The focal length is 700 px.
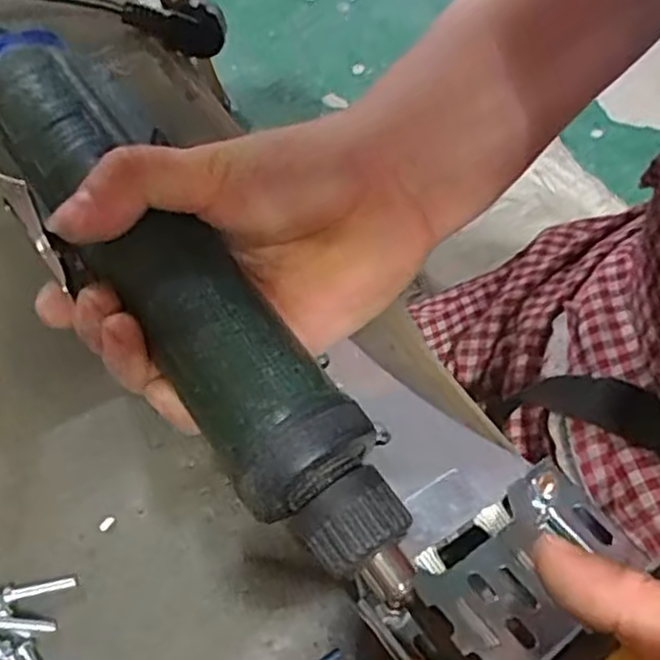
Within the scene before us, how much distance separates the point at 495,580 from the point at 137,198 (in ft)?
0.503

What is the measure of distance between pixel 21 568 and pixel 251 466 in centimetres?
10.1

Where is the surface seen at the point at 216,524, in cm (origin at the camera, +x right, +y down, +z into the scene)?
(-3.9, 6.7, 23.5)

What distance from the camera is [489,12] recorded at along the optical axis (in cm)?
24.7

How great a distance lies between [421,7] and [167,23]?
1.598 meters

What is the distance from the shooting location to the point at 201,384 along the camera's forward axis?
0.196 meters

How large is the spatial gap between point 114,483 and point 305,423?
0.097 meters

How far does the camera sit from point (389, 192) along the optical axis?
224 millimetres

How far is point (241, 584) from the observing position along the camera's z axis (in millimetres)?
223

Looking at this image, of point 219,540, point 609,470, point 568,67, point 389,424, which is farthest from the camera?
point 389,424

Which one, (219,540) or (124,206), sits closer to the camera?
(124,206)

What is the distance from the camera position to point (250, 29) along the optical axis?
1671 mm

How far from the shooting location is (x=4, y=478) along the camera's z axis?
0.250 meters

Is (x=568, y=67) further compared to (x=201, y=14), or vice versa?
(x=201, y=14)

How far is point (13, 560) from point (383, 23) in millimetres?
1760

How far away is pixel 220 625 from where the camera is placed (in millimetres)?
215

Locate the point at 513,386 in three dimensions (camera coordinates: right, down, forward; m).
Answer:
(0.098, 0.031, 0.375)

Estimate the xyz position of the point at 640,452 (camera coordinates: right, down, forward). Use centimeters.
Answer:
(13.0, 5.2, 29.2)

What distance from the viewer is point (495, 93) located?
0.772 ft

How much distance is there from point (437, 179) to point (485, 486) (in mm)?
100

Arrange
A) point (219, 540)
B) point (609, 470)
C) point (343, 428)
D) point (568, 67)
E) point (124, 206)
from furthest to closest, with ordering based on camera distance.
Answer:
1. point (609, 470)
2. point (568, 67)
3. point (219, 540)
4. point (124, 206)
5. point (343, 428)

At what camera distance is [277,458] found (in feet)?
0.599

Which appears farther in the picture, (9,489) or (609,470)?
(609,470)
